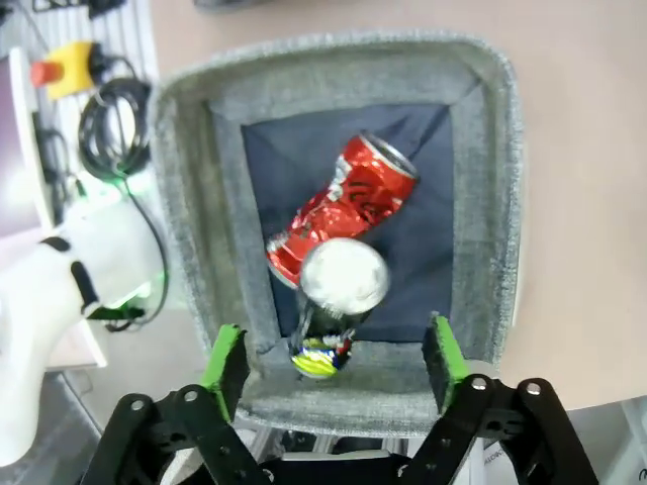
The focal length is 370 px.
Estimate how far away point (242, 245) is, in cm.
32.1
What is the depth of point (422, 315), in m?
0.31
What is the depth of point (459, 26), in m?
0.22
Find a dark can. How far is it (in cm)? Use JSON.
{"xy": [345, 273], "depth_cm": 22.9}
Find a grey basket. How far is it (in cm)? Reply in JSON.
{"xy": [380, 396], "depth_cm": 30.4}
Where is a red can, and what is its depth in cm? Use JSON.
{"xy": [374, 181], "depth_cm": 24.0}
